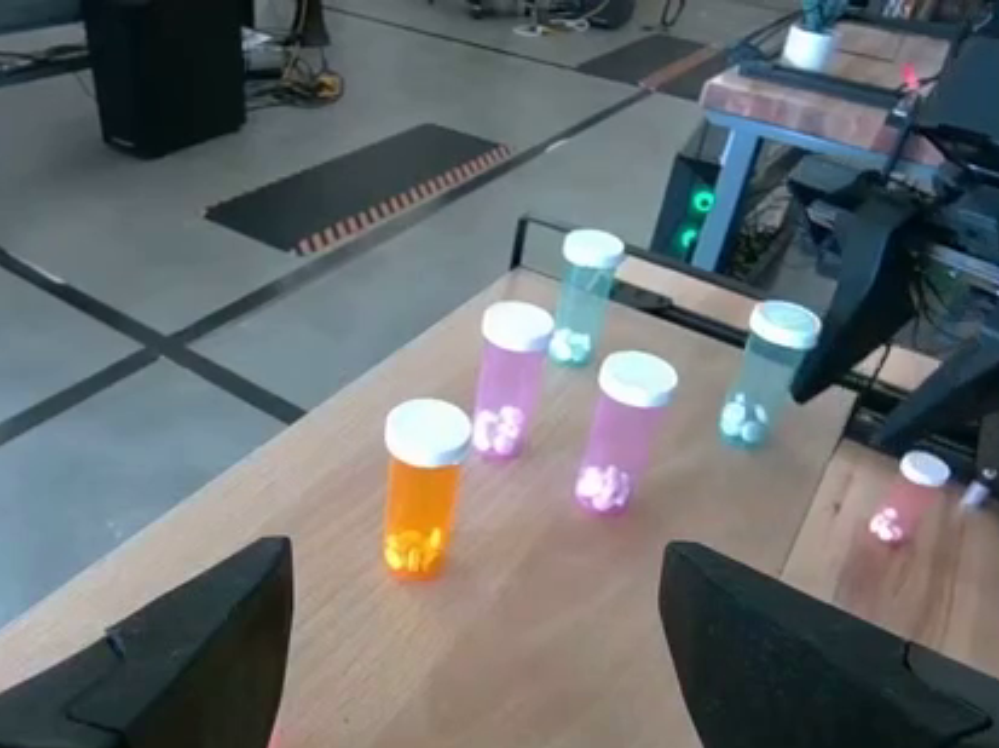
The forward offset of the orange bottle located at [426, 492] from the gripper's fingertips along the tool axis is 5.1 in.
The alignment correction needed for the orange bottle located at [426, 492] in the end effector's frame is 0.3 in left and 1.7 in down.
